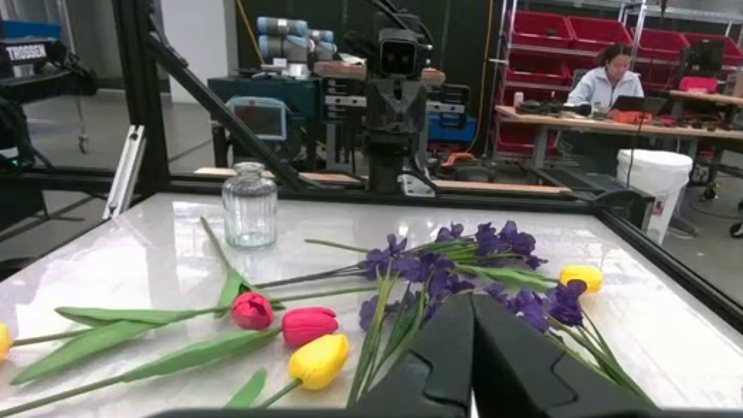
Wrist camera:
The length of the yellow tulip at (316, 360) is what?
4.5cm
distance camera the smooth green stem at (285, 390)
31.7cm
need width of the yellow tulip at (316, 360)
3.1cm
